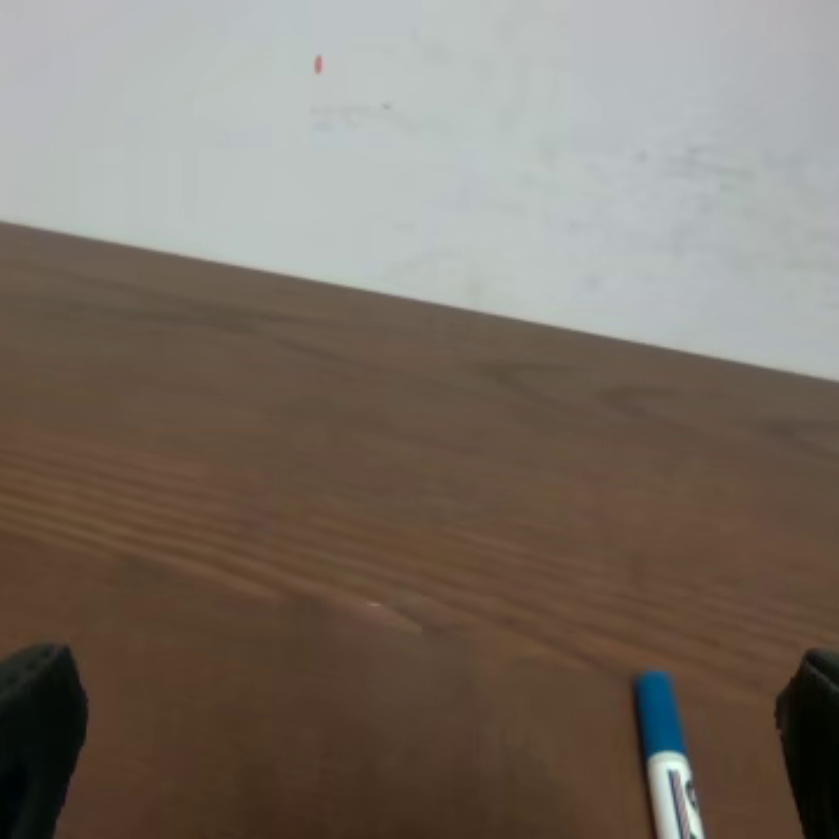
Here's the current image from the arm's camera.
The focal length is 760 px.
What's the approach distance from the fingertips to the blue marker? Tell me briefly.
Around 104 millimeters to go.

How much distance separates the camera from the blue cap? Answer in a sentence.
The blue cap sits about 276 millimeters away.

Looking at the image, is the blue marker situated on the gripper's left or right? Tell me briefly.
Looks like right.

How far do I need to slide sideways to line up with the blue cap? Tell me briefly.
87 millimeters right to line up with the blue cap.

Find how much the blue marker is above or below the end effector axis, per the wrist camera. Answer in a sentence.
Offset is 155 millimeters down.

For the blue cap, give the up-or-down offset from the gripper's boresight in the wrist image. Tell me briefly.
A correction of 154 millimeters down.

